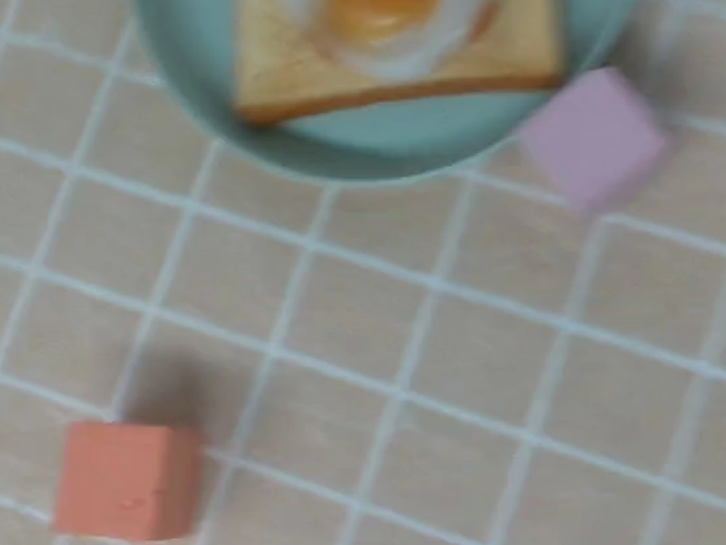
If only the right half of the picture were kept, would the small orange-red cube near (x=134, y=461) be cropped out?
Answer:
Yes
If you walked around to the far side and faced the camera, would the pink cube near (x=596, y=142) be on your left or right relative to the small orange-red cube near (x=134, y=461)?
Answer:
Left
